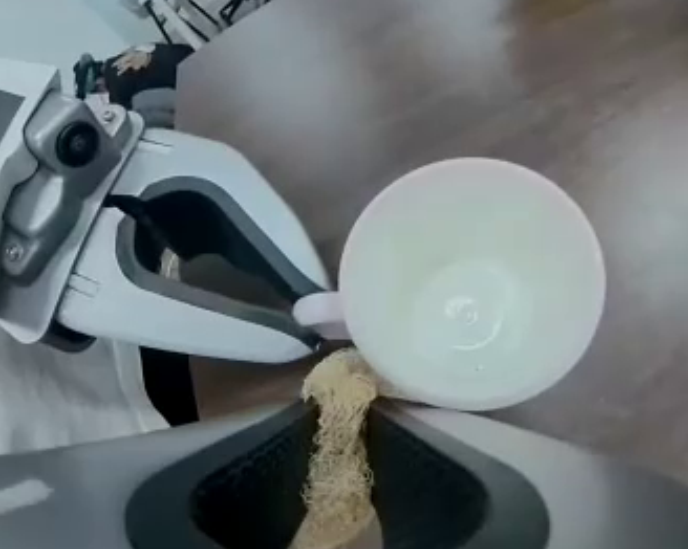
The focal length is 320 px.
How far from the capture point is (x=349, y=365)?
0.116 m

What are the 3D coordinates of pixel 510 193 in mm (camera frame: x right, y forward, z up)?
(50, 87, 24)

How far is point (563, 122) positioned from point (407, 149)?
4.50 inches

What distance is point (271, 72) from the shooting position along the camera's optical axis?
1.063 ft

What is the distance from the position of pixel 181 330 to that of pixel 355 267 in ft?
0.219

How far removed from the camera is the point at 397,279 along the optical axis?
0.097 metres

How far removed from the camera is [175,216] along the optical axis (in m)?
0.138

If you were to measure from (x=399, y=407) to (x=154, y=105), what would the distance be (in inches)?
73.07

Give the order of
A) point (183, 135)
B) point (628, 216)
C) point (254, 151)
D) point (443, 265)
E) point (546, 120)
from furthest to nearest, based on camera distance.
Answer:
point (254, 151) > point (546, 120) > point (628, 216) > point (183, 135) > point (443, 265)

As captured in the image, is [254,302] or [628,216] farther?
[254,302]

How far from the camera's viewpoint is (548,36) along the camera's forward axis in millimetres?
202

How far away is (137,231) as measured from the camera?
0.384 feet

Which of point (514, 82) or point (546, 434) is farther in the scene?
point (514, 82)

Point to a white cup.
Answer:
(470, 281)

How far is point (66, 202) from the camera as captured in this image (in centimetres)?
9.4

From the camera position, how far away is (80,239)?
0.102 metres

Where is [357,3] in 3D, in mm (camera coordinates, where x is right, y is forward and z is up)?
(16, 315, 338)

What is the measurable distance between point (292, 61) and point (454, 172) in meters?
0.325
